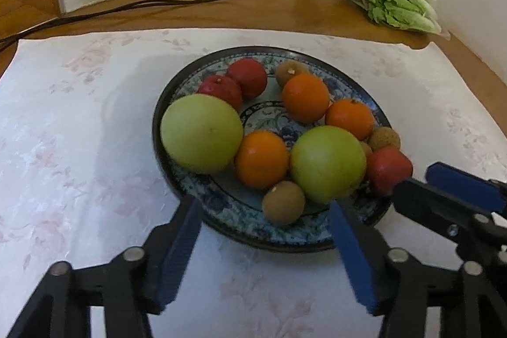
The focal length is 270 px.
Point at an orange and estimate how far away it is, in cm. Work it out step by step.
Position in the image: (261, 160)
Edge pixels: (251, 186), (275, 133)
Apparent size = sqrt((275 - 251)^2 + (186 - 133)^2) = 58 px
Physical size ≈ 3.2 cm
Depth = focal length * physical size / apparent size = 270 * 3.2 / 58 = 14.9 cm
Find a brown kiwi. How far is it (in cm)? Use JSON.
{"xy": [288, 69], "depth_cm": 20.4}
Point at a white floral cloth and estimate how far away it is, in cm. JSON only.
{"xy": [59, 176], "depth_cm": 13.8}
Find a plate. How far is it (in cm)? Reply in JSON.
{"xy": [232, 205], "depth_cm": 14.8}
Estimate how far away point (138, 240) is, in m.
0.129
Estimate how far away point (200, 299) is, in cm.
11.7
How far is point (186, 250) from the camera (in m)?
0.087
